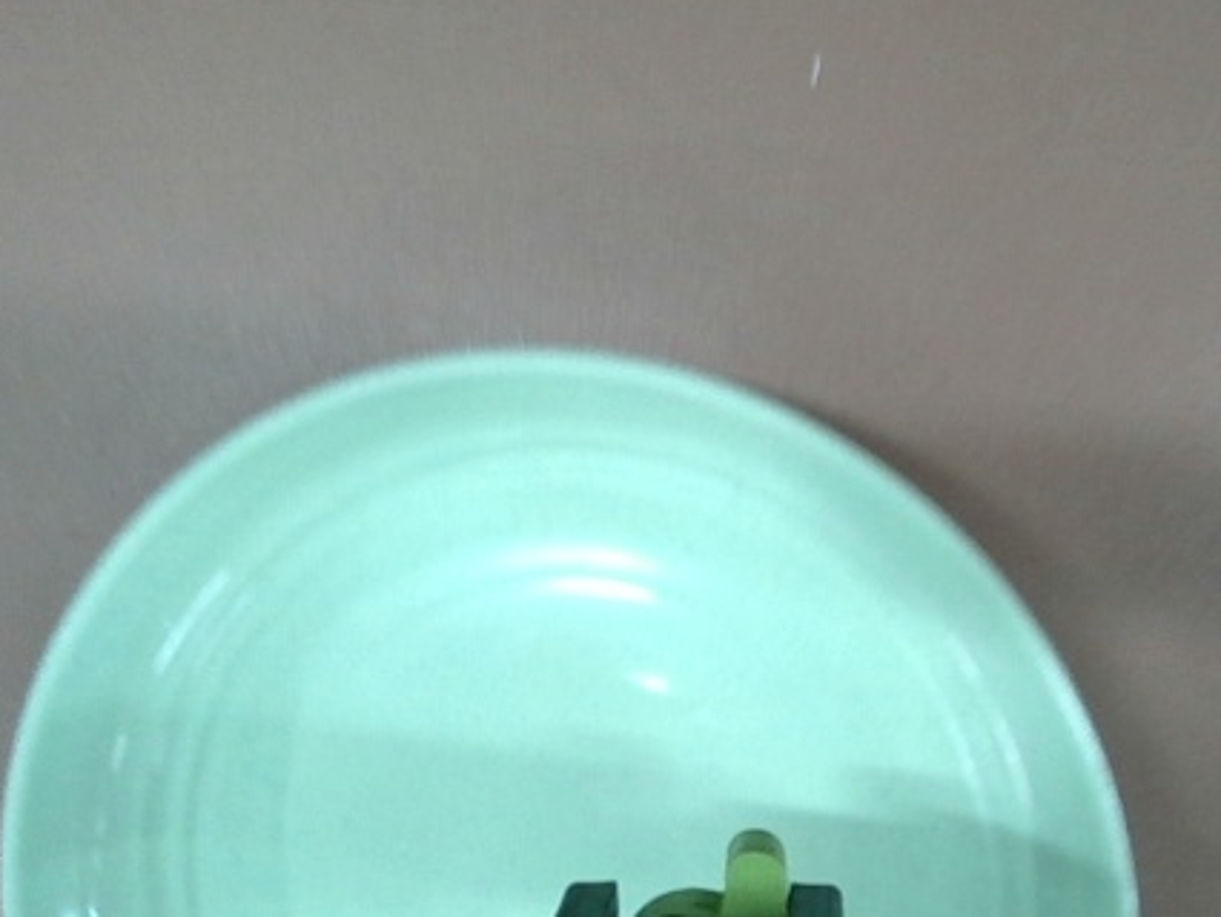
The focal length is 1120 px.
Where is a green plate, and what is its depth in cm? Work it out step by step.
Pixel: (482, 631)
Edges: (15, 761), (1067, 683)
Apparent span = sqrt((1067 - 15)^2 + (761 - 683)^2) = 1055 px
Actual span ≈ 18.4 cm
Depth = focal length * actual span / apparent span = 1120 * 18.4 / 1055 = 19.5 cm
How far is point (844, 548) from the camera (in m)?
0.192
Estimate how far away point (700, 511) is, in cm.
19.8
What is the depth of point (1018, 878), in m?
0.195
